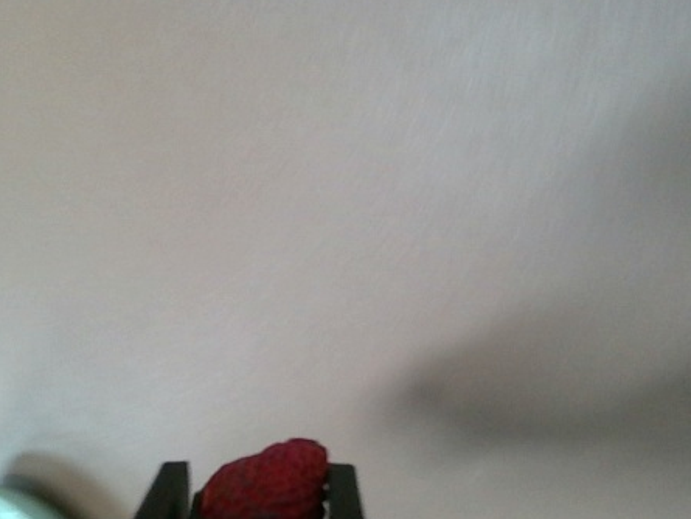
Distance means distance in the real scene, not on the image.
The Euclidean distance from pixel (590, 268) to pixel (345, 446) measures 10.9 centimetres.
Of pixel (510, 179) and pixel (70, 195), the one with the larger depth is pixel (70, 195).
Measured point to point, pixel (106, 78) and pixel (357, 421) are 16.7 centimetres apart.
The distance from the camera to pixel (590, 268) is 16.4 centimetres.
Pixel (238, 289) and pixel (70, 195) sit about 10.1 centimetres from each other.
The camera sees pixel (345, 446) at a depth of 22.1 centimetres.
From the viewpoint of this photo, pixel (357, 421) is 21.5 centimetres away.
